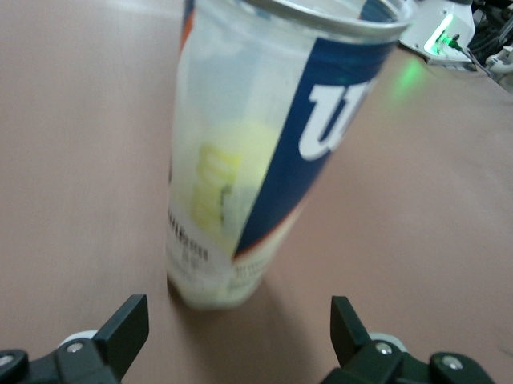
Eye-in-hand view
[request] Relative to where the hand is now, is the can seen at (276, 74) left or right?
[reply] right
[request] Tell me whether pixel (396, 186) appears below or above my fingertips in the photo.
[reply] above
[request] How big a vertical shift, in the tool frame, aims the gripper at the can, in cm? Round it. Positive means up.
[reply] 11
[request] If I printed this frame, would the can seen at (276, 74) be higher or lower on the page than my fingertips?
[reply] higher
